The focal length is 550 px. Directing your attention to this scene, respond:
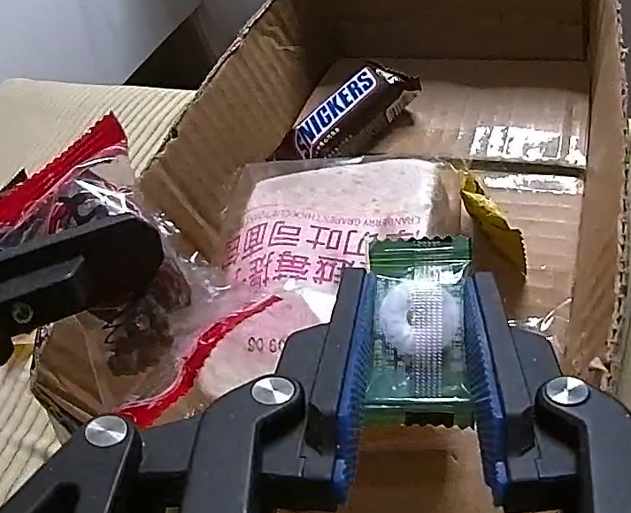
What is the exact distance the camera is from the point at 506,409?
0.247 feet

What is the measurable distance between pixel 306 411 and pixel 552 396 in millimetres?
38

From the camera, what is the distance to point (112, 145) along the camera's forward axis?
0.15m

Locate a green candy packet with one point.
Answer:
(419,325)

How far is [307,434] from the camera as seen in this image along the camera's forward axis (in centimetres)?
8.0

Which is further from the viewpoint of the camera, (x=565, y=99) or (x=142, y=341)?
(x=565, y=99)

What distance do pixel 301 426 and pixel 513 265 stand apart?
138mm

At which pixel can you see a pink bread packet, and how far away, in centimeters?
(334,224), 19.0 centimeters

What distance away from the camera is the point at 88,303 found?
0.381 ft

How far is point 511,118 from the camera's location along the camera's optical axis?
242 millimetres

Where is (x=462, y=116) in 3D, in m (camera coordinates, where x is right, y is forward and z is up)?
(0.072, 0.254, 0.068)

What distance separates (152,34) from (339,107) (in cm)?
54.5

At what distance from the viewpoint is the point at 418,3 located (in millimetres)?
268

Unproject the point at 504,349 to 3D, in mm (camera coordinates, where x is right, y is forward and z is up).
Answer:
(32, 90, -17)

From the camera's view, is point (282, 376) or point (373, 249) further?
point (373, 249)

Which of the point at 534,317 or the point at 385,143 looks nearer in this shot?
the point at 534,317

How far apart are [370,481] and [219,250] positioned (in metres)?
0.13

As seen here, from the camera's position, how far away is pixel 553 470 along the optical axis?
6.7 cm

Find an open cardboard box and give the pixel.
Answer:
(604, 87)

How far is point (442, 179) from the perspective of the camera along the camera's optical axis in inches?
7.86
